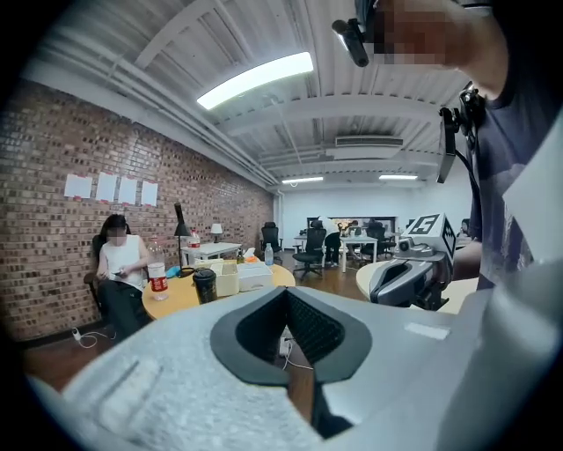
Has pixel (363, 195) got more than 200 centimetres of space between it and the camera?
=> yes
Has pixel (292, 186) got more than 300 centimetres of space between it and the camera?
=> yes
Has pixel (377, 113) got more than 60 centimetres of space between it and the camera?
=> yes
